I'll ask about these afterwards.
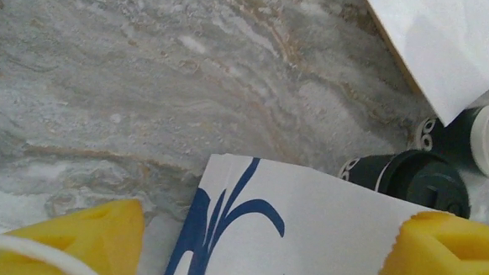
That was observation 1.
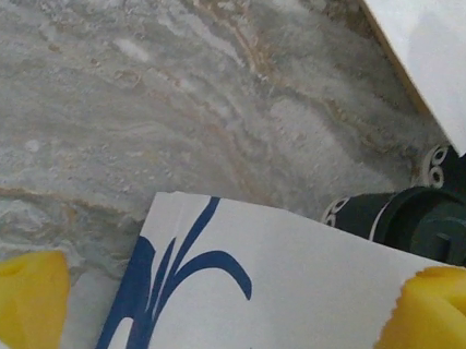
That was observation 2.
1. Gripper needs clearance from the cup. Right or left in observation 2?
left
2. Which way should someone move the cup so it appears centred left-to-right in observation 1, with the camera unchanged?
left
